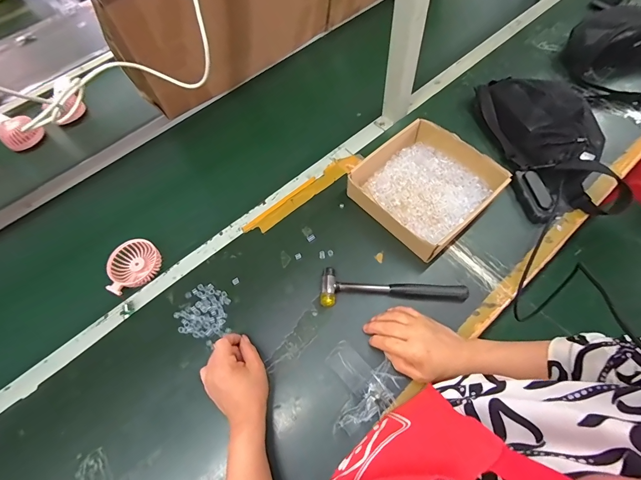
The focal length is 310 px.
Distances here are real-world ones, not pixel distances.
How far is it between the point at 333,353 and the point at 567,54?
85.5cm

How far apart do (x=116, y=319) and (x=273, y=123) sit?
57.0cm

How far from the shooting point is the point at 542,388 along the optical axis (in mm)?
296

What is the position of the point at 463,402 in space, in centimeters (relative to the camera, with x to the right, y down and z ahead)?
(14.6, 16.6, 32.1)

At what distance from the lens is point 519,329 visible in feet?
3.397

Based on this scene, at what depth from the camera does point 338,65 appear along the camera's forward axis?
868mm

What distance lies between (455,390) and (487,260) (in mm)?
275

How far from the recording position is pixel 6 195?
0.806 metres

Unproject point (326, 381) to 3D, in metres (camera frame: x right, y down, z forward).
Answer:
(0.009, 0.215, 0.477)

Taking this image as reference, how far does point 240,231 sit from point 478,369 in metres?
0.451

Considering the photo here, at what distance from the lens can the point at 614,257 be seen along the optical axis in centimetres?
117.4

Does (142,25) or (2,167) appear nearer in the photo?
(142,25)

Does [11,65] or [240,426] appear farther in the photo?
[11,65]

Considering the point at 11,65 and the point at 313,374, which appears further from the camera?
the point at 11,65

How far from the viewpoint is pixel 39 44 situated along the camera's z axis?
1009 mm

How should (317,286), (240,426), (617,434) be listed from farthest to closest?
(317,286)
(240,426)
(617,434)

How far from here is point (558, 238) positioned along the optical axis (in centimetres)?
55.3

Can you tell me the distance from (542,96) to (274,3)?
0.592m

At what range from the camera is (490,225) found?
1.877 ft

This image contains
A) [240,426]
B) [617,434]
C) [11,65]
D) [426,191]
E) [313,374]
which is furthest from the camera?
[11,65]

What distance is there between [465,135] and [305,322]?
1.710 ft

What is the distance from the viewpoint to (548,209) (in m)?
0.553

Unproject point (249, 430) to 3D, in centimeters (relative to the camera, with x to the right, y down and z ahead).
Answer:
(-9.0, 24.1, 39.9)
